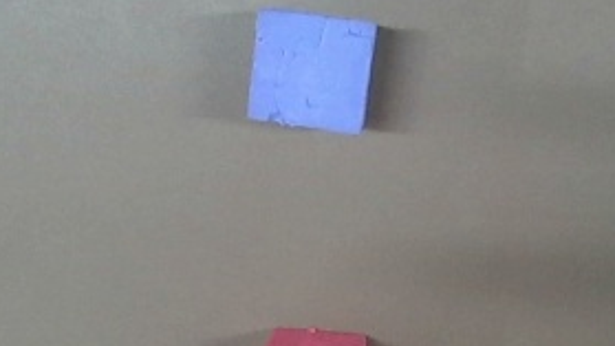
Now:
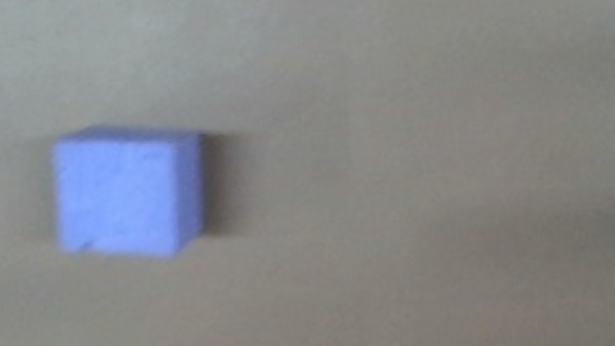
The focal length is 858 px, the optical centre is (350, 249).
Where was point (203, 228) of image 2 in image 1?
[367, 120]
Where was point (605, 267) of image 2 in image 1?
out of view
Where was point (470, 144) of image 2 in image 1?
out of view
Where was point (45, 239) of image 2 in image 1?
[209, 116]
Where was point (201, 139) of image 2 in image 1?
[378, 33]
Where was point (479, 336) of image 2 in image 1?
out of view
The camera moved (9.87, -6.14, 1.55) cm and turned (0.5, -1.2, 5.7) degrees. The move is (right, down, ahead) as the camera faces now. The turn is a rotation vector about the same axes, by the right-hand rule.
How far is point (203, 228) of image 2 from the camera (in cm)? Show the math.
In image 1: (367, 120)
Lens distortion: small
Without the rotation = (367, 120) rotated by (-0.5, 1.2, -5.7) degrees = (372, 126)
Shift in x = 372 − 203 = 169 px
Pixels from centre = 372 − 350 = 22 px
Depth = (focal length × move right − pixels from centre × move ahead) ÷ shift = (858 × 9.87 − 22 × 1.55) ÷ 169 = (8468.46 − 34.1) ÷ 169 = 8434.36 ÷ 169 = 49.9 cm
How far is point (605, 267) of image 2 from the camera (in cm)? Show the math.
In image 1: out of view, so can't triangulate
Depth by eye ≈ 49.1 cm
